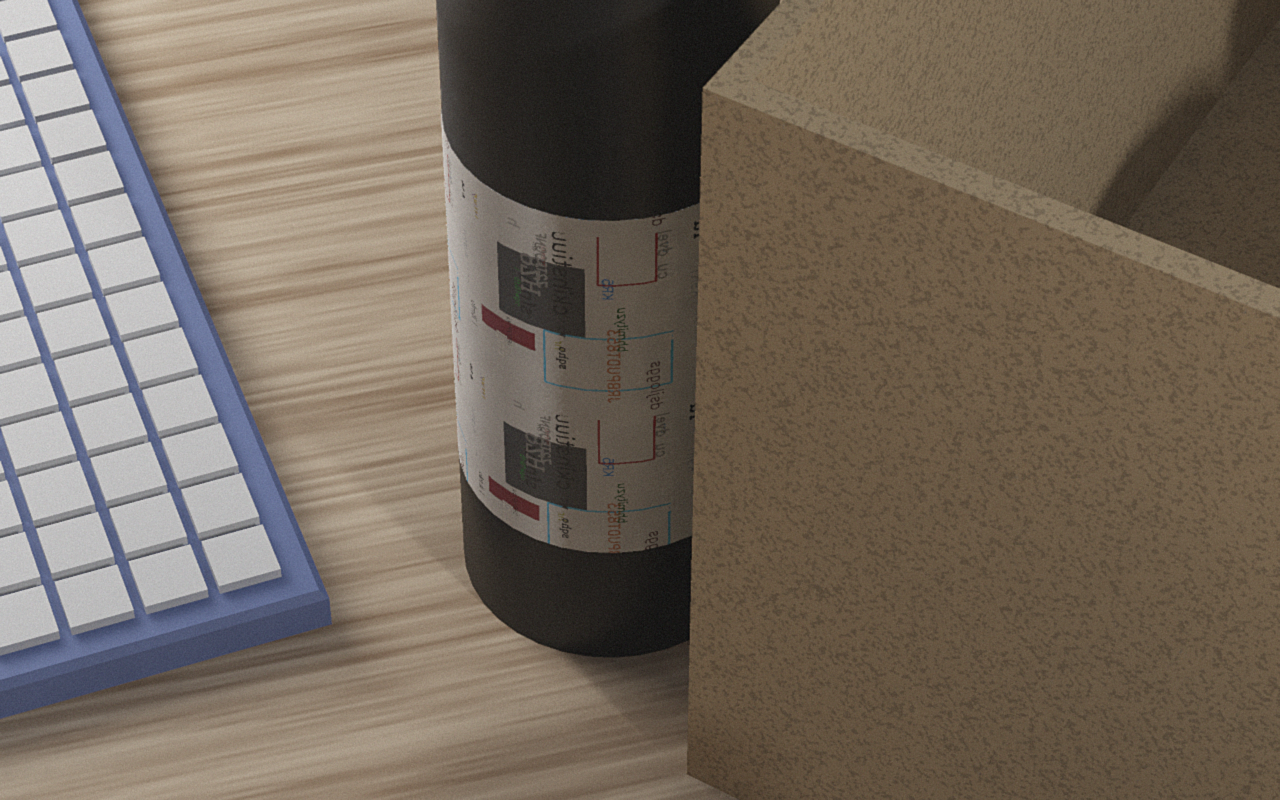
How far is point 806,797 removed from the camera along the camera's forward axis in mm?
794

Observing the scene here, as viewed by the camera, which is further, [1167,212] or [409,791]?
[1167,212]

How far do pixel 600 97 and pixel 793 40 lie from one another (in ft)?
0.180

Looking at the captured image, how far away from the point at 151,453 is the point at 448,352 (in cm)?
9.3

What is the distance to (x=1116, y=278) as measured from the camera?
24.77 inches

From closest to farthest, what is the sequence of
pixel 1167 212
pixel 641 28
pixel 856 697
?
pixel 641 28 → pixel 856 697 → pixel 1167 212

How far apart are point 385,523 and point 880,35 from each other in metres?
0.227

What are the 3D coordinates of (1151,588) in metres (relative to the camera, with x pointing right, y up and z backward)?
(0.104, -0.038, -0.680)

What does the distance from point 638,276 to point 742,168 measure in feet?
0.278

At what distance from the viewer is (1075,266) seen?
633mm

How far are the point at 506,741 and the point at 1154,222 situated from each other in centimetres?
25.7

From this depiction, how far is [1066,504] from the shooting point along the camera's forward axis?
67.8 centimetres

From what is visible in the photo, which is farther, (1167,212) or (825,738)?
(1167,212)

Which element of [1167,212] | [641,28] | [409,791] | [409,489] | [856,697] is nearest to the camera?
[641,28]

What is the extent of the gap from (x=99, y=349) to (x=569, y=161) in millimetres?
217

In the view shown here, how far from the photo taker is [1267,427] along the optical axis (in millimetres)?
633

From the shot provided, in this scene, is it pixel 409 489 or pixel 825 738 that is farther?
pixel 409 489

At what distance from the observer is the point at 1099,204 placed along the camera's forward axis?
3.005 feet

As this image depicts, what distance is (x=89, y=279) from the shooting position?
91.5 cm

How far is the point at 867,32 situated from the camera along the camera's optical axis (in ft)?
2.313

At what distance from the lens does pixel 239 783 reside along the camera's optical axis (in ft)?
2.667

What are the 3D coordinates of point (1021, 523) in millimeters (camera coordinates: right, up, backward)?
(79, -25, -689)

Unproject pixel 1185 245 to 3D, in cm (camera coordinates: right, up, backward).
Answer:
(15.4, 4.4, -94.3)
